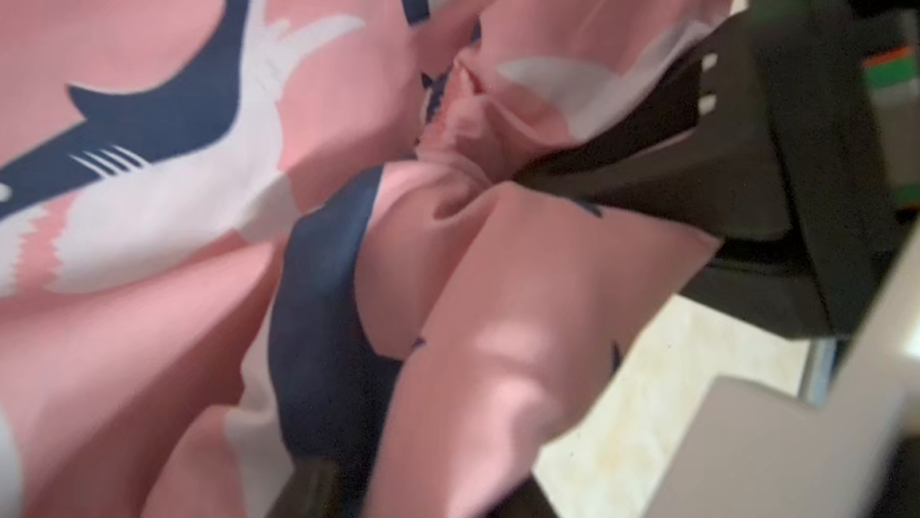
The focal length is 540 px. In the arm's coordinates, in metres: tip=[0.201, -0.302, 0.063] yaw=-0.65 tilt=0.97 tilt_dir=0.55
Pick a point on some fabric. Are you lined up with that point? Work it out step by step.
Fabric: at (112, 54)
Going straight down, the gripper lands at: (404, 490)
Gap right in the picture ≈ -0.063 m
Gap up in the picture ≈ 0.091 m
Picture right, in the arm's axes = (cos(yaw), sin(yaw)) = (cos(-0.65), sin(-0.65)) = (0.796, -0.605)
Picture up, in the arm's axes = (-sin(yaw), cos(yaw)) = (0.605, 0.796)
Move = gap right × picture right + gap up × picture up = -0.063 × (0.796, -0.605) + 0.091 × (0.605, 0.796) = (0.005, 0.111) m
New position = tip + move = (0.201, -0.302) + (0.005, 0.111) = (0.206, -0.191) m
Length of the move = √(0.005² + 0.111²) = 0.111 m
Lined up (within 0.02 m)? 0.111 ≥ 0.02, so no
